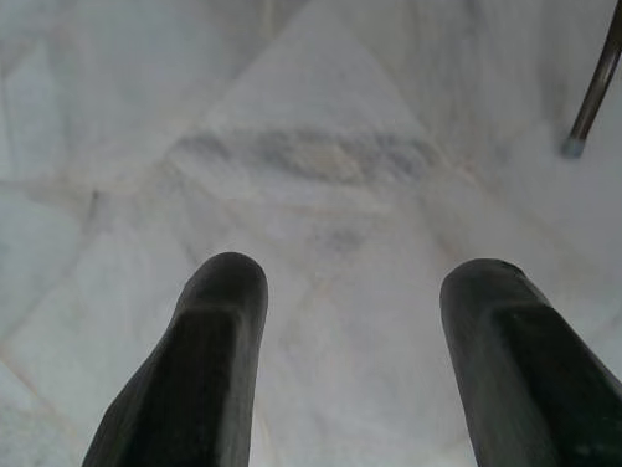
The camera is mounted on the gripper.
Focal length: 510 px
How much distance separates the camera from pixel 22,349? -> roughly 741 mm
Which sits closer to the camera, pixel 329,370 or pixel 143,37, in this frame? -> pixel 329,370
What's the distance from my viewpoint to pixel 536,347? -> roughly 68 mm
ok so pixel 587,162 and pixel 140,54, which one is further away from the camera in this shot -> pixel 140,54
Is pixel 159,211 more distant from the camera than 1000 mm? -> no
